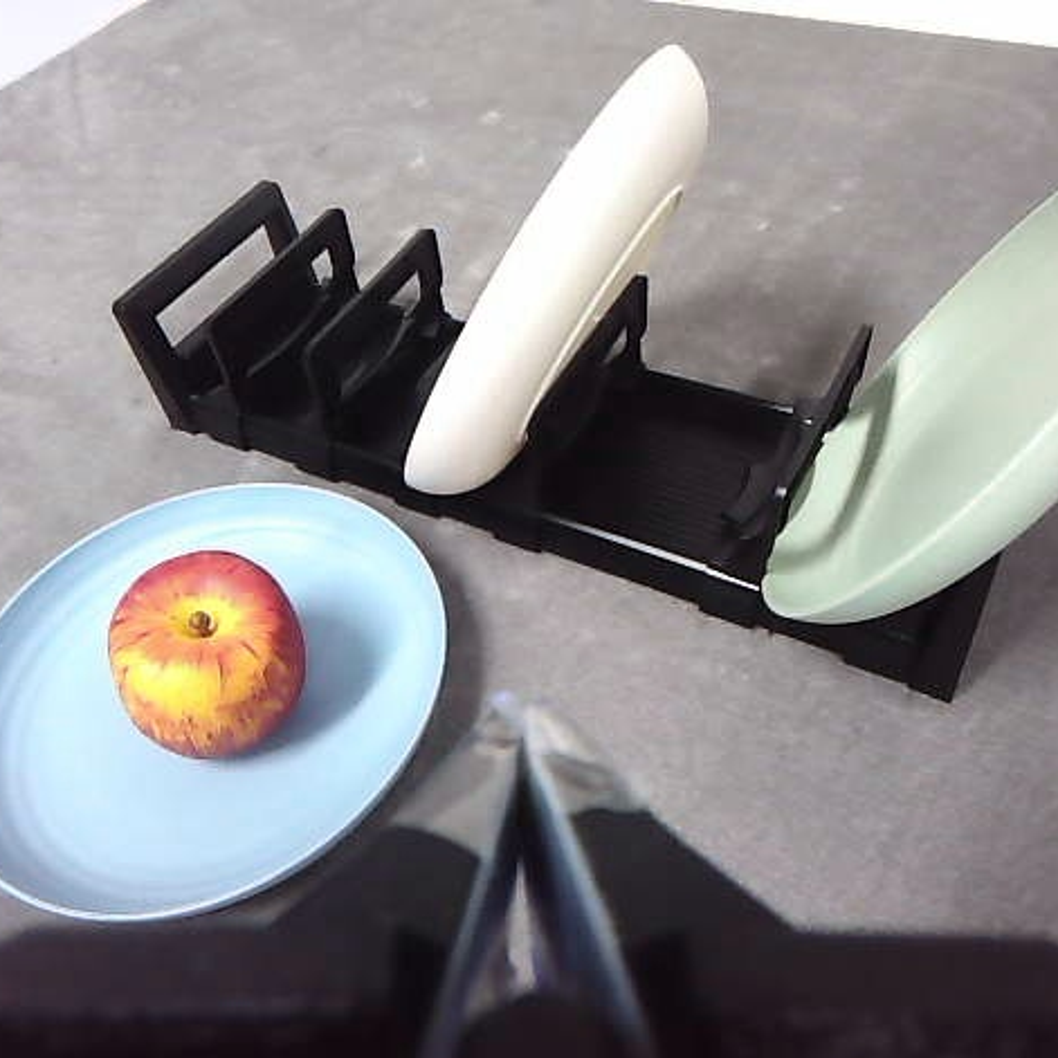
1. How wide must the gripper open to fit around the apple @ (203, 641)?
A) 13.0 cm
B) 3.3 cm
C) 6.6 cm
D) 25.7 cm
C) 6.6 cm
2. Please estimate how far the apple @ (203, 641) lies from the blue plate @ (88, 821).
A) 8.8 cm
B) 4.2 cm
A) 8.8 cm
